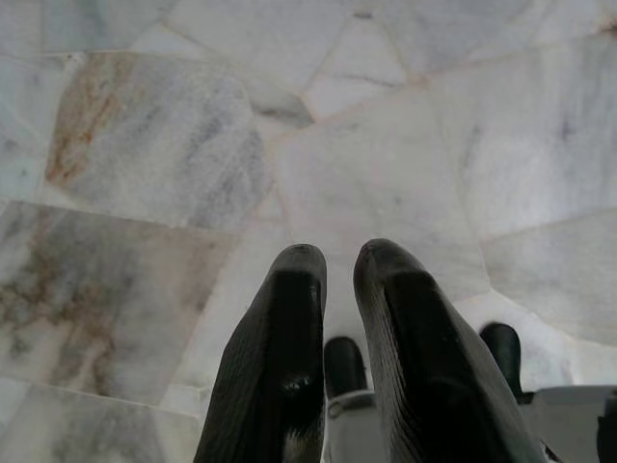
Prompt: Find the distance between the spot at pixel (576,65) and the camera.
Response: Approximately 73 centimeters

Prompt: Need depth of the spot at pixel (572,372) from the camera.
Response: Approximately 67 centimeters

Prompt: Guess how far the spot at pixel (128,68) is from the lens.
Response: Approximately 78 centimeters

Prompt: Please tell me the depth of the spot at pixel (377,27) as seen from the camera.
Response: Approximately 74 centimeters

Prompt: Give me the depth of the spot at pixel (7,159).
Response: Approximately 77 centimeters

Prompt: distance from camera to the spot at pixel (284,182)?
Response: Approximately 72 centimeters

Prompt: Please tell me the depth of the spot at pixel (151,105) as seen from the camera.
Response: Approximately 76 centimeters

